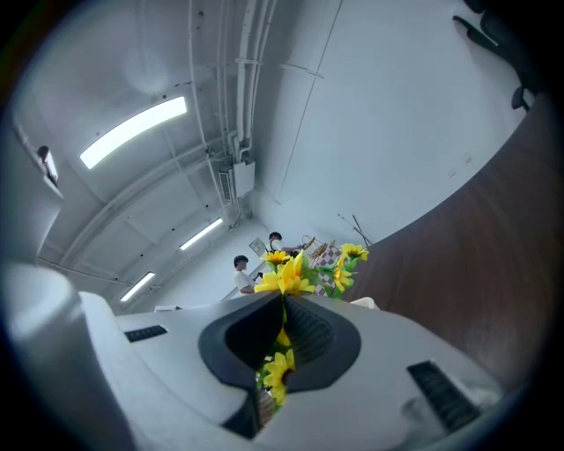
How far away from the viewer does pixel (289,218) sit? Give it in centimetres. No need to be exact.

312 cm

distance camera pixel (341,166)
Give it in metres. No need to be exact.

1.54 m

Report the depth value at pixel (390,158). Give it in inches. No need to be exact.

42 in

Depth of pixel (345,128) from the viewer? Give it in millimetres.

1208 mm

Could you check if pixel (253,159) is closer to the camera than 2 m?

No

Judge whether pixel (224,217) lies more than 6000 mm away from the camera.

No

